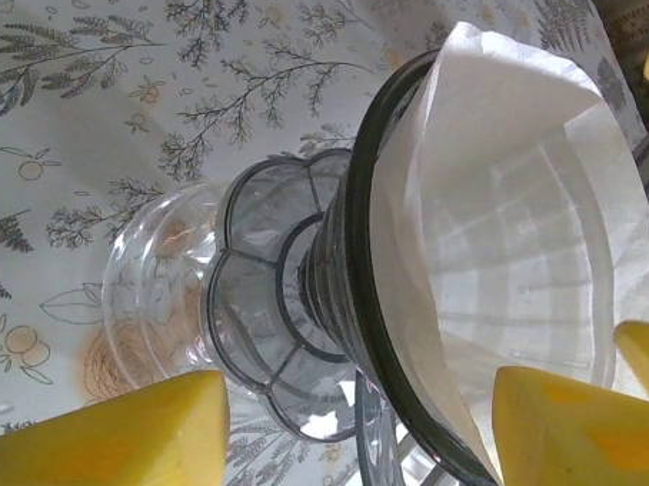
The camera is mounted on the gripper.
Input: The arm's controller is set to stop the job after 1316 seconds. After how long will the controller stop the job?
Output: It will stop the job after 1316 seconds.
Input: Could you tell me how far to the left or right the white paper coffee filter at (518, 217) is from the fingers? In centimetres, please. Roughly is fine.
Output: Just about 5 centimeters to the right.
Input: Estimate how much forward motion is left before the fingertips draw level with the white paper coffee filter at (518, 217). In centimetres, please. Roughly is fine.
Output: Approx. 8 centimeters.
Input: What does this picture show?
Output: A pour-over coffee dripper lined with a white paper filter sits on a clear glass vessel on a cloth with a plant pattern, with yellow gripper fingers at the edges.
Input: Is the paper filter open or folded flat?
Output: Open
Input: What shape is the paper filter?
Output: Like a cone
